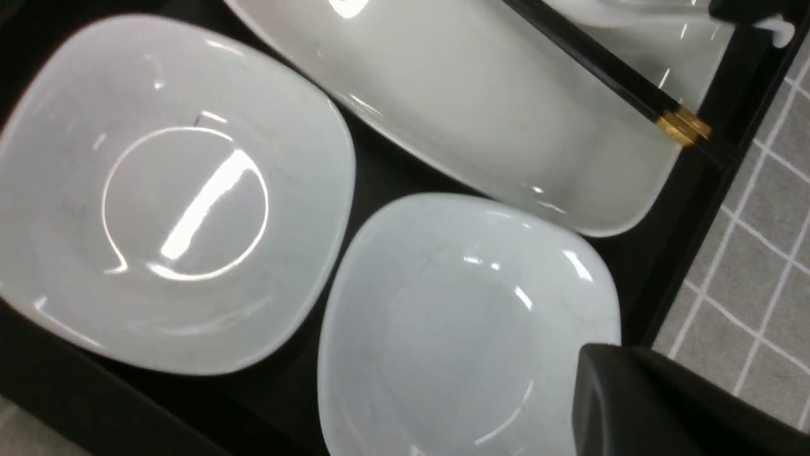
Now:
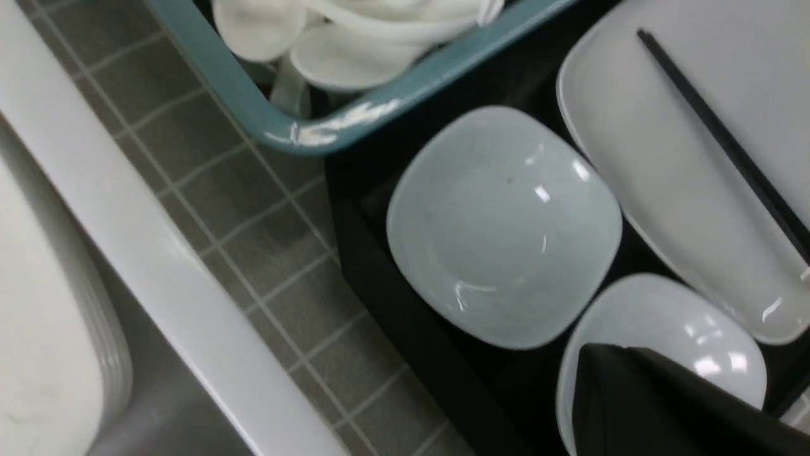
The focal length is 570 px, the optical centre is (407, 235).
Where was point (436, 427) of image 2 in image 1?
out of view
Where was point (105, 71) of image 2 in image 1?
out of view
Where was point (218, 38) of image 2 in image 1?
out of view
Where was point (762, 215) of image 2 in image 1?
[569, 68]
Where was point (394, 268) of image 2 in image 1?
[15, 311]
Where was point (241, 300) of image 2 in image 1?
out of view
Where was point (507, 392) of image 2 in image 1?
[270, 413]
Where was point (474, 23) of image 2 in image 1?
out of view
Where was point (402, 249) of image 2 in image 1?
[21, 280]
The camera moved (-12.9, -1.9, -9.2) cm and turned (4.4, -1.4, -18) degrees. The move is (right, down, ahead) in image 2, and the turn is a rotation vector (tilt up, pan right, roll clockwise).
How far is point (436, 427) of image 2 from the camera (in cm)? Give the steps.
Same point in image 1: out of view, so can't triangulate
Estimated depth ≈ 31.1 cm
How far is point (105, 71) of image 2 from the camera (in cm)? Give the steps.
Same point in image 1: out of view, so can't triangulate
Estimated depth ≈ 30.0 cm
